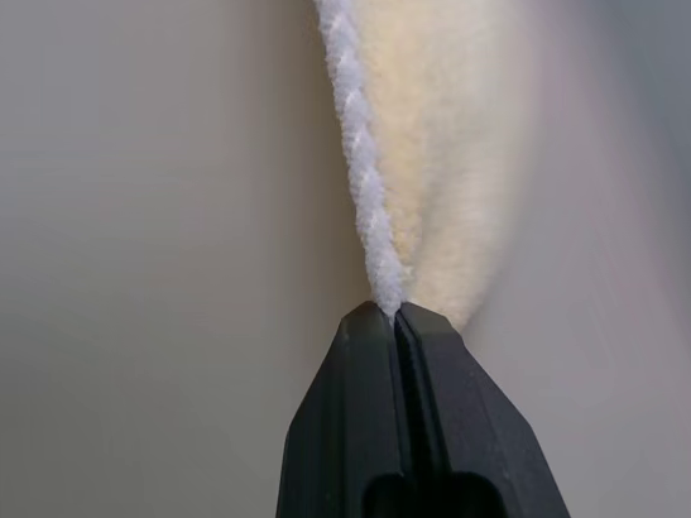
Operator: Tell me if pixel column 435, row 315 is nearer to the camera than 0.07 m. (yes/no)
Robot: no
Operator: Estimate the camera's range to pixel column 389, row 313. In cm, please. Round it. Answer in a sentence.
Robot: Pixel column 389, row 313 is at a depth of 9 cm.
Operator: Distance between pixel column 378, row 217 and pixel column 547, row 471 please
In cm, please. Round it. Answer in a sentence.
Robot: Between pixel column 378, row 217 and pixel column 547, row 471, the distance is 5 cm.
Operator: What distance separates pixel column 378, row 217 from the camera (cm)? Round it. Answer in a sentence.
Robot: From the lens, pixel column 378, row 217 is about 9 cm away.
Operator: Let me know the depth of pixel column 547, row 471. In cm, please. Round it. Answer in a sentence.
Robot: The range from the camera to pixel column 547, row 471 is 6 cm.
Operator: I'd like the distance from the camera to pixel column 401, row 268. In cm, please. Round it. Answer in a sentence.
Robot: From where the picture was taken, pixel column 401, row 268 is about 9 cm away.
